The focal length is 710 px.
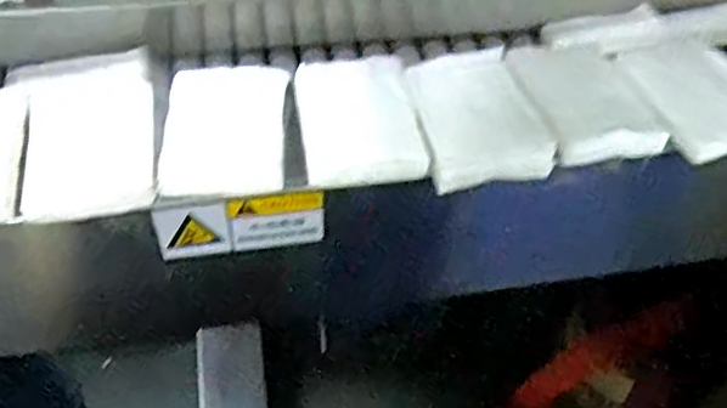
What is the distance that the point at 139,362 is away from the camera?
1123mm

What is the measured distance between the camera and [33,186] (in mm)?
407

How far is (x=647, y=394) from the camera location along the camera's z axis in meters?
1.10

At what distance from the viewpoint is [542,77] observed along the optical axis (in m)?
0.48

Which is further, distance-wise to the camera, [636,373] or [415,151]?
[636,373]

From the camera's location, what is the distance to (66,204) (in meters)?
0.41

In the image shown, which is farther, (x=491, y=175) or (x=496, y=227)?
(x=496, y=227)

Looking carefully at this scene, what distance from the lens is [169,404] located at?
3.926 ft

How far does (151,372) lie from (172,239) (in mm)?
777

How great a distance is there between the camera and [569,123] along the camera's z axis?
1.495ft

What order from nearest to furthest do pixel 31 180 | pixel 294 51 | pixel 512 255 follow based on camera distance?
1. pixel 31 180
2. pixel 294 51
3. pixel 512 255

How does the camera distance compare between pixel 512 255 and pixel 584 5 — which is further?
pixel 512 255

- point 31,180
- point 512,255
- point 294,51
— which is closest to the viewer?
point 31,180

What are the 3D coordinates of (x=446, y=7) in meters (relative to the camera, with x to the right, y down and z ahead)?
(0.075, -0.177, 0.643)

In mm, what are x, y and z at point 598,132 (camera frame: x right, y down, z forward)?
(149, -45, 452)

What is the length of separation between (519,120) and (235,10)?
0.31m

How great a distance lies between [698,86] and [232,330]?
866 millimetres

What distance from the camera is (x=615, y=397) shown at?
1.14m

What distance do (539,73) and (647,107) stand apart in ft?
0.24

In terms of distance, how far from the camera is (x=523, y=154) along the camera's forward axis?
1.403 feet

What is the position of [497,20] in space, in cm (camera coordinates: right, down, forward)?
(11.9, -16.4, 63.4)

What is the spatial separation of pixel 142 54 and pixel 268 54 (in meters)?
0.10

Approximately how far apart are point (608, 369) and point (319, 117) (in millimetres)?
872
